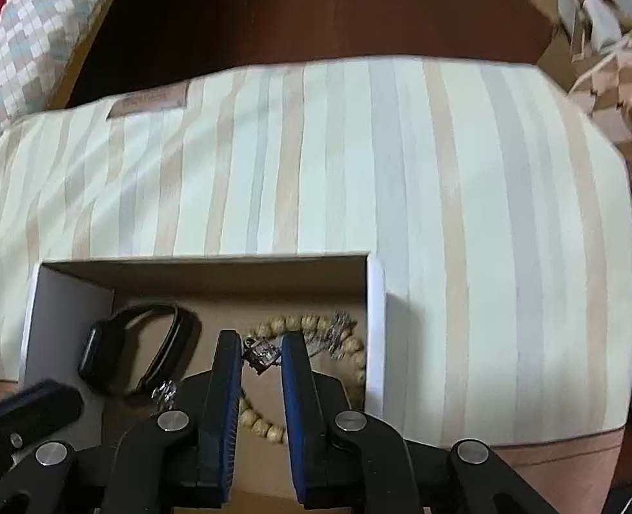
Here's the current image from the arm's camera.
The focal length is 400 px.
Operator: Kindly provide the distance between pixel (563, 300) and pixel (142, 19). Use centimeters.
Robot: Estimated: 130.9 cm.
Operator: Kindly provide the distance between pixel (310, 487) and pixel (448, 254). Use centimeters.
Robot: Estimated: 16.4 cm.
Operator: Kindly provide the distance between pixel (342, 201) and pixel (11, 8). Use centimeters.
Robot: Estimated: 61.1 cm.
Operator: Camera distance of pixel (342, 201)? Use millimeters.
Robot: 227 mm.
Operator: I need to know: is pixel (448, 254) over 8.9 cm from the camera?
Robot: yes
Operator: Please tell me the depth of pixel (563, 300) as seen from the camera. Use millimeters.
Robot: Roughly 185 mm.
